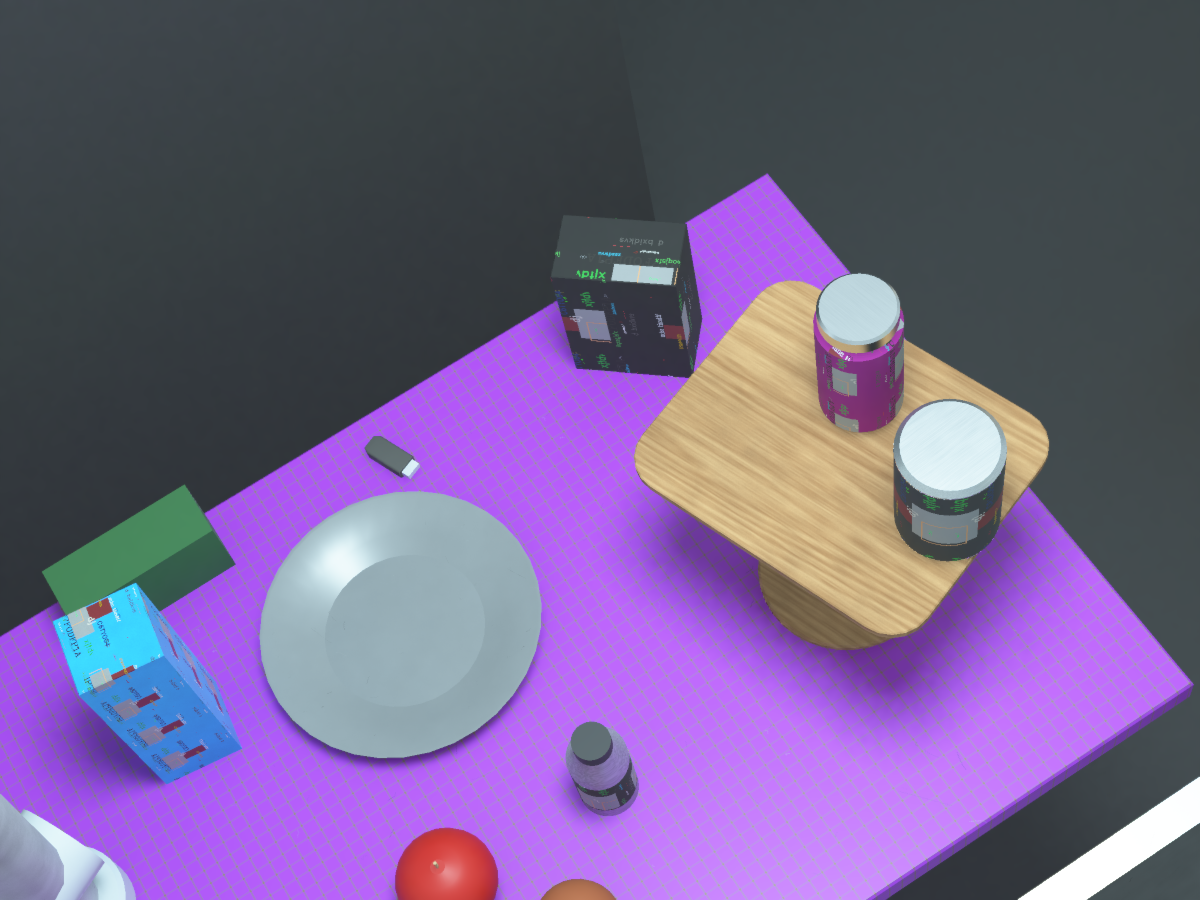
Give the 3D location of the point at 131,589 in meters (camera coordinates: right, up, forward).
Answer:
(-0.344, -0.102, 1.570)

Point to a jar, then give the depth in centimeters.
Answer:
(859,352), 143.7 centimeters

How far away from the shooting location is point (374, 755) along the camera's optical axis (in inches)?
66.35

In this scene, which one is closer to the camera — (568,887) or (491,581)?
(568,887)

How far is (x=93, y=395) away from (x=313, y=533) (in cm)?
44.1

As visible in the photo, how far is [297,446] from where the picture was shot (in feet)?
7.837

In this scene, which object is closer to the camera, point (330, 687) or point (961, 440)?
point (961, 440)

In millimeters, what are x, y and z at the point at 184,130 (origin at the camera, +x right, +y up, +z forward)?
(-368, 283, 1894)

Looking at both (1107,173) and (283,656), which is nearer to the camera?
(283,656)

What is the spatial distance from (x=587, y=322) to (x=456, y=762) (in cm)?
37.5

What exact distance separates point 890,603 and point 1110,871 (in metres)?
0.354

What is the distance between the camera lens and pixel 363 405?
2.399 metres

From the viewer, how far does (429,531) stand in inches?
70.14

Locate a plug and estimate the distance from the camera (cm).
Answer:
(391, 457), 181.7 cm

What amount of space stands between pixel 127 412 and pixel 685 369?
65.4 cm

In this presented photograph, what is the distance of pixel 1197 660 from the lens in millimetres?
2552

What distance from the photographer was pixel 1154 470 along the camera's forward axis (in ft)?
8.757

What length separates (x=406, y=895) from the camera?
1.594 metres

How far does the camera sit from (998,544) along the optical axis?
1724mm
